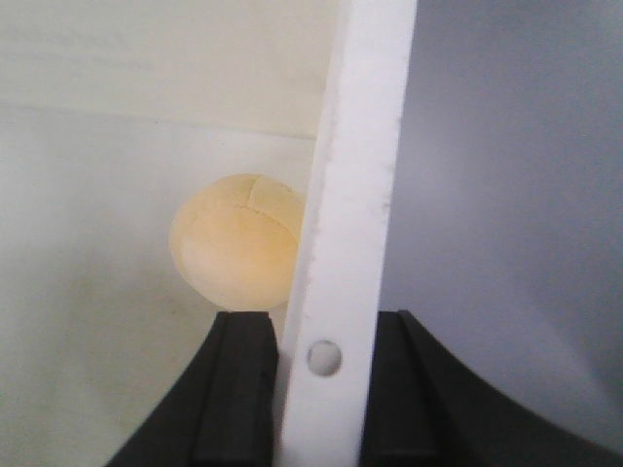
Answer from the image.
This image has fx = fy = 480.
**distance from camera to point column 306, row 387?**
Roughly 0.084 m

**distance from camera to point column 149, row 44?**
Roughly 0.260 m

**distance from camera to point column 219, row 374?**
Roughly 0.091 m

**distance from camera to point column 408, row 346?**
Roughly 0.098 m

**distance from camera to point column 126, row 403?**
Roughly 0.309 m

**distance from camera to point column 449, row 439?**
Roughly 0.070 m

